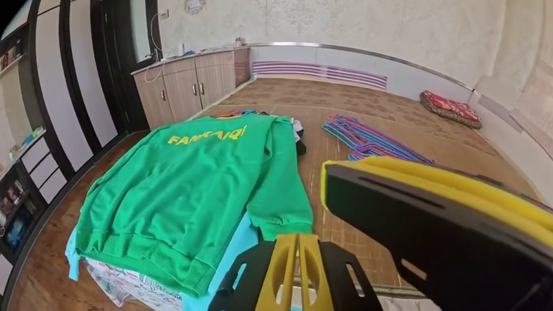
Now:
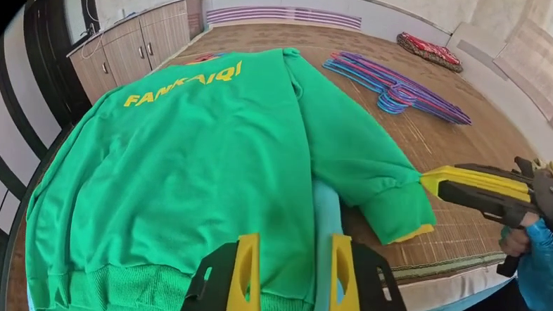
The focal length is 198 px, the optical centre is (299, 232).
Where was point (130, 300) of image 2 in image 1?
[138, 254]
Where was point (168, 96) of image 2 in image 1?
[195, 144]
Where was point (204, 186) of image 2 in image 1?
[195, 205]
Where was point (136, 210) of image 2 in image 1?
[157, 209]
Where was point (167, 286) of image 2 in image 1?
[159, 251]
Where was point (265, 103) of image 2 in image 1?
[243, 161]
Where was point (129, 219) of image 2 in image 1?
[152, 212]
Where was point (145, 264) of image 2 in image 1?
[153, 238]
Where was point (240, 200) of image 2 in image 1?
[208, 215]
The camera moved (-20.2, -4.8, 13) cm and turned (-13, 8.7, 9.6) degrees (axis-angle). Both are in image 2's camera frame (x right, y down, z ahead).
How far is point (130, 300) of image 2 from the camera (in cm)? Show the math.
In image 1: (138, 254)
Lens distortion: too large to triangulate
Depth ≈ 19.0 cm
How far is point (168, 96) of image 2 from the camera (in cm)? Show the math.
In image 1: (195, 144)
Lens distortion: too large to triangulate
Depth ≈ 31.9 cm
